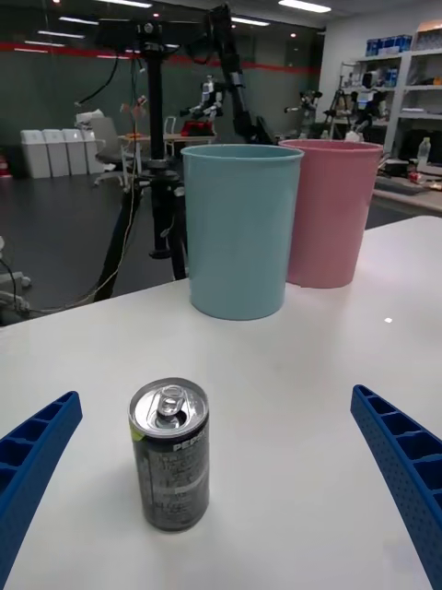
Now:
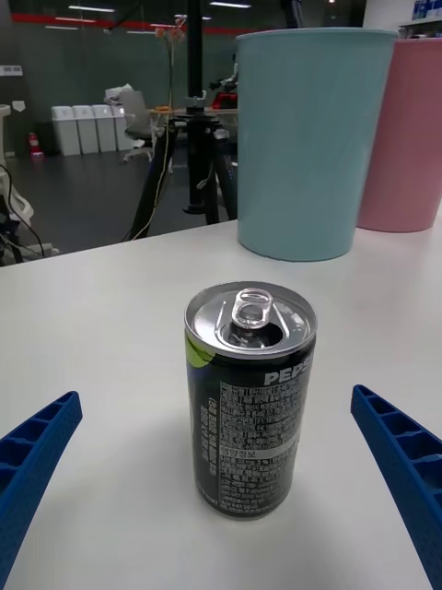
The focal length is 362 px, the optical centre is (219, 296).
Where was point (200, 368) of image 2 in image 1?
[137, 441]
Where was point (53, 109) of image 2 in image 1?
[23, 132]
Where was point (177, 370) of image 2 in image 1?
hidden
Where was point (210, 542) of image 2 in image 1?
[149, 549]
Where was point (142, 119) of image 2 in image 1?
[112, 145]
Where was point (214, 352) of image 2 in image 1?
[143, 434]
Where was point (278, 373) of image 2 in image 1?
[181, 444]
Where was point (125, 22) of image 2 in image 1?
[95, 48]
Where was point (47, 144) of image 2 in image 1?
[16, 166]
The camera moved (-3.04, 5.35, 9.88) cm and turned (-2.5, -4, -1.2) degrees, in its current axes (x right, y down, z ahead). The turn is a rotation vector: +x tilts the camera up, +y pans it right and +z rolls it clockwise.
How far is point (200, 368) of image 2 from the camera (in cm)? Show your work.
In image 1: (137, 441)
Lens distortion: small
Corrected for the turn = (137, 441) rotated by (2.5, 4, 1.2) degrees = (162, 420)
Parallax in y = 420 - 368 = 52 px
Pixels from centre = 420 - 296 = 124 px
Depth = (focal length · move down - pixels from centre · move ahead) / parallax = (362 · 5.35 - 124 · 9.88) / 52 = (1936.7 - 1225.12) / 52 = 711.58 / 52 = 13.7 cm
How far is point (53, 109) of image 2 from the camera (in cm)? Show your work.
In image 1: (23, 132)
Lens distortion: small
Corrected for the turn = (23, 132) rotated by (2.5, 4, 1.2) degrees = (54, 115)
Parallax in y = 115 - 109 = 6 px, too small to triangulate
Estimated depth ≈ 537.2 cm
